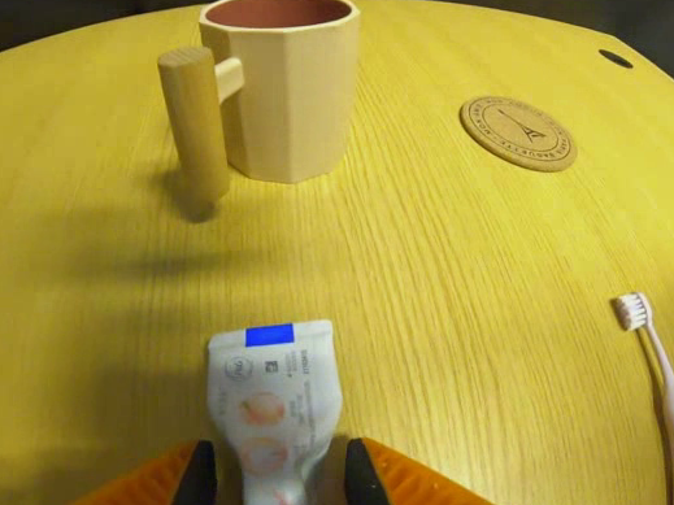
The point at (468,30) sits 40.5 centimetres from the camera.
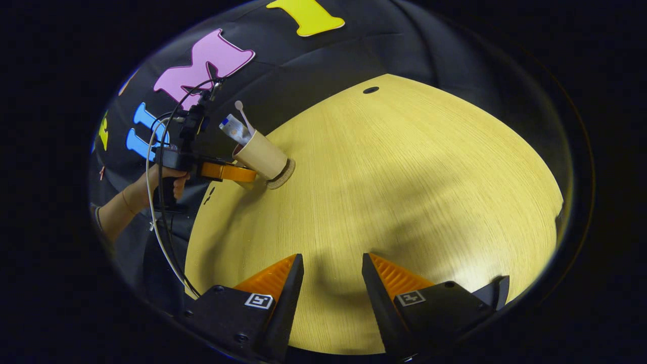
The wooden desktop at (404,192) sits 17.7 centimetres from the camera.
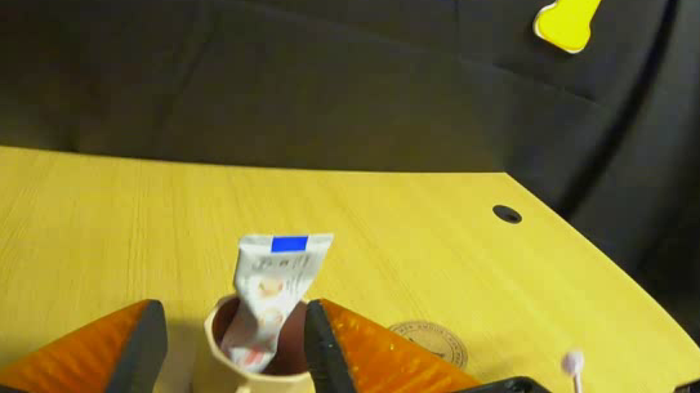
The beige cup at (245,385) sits 19.9 centimetres from the camera.
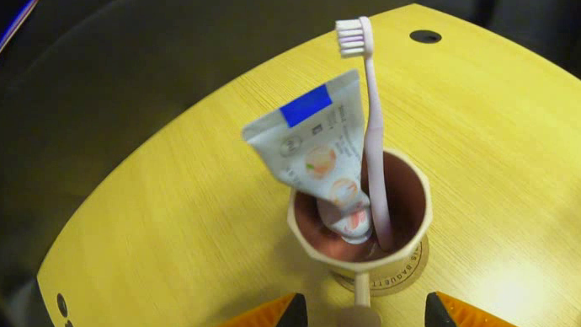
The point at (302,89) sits 35.8 centimetres from the camera.
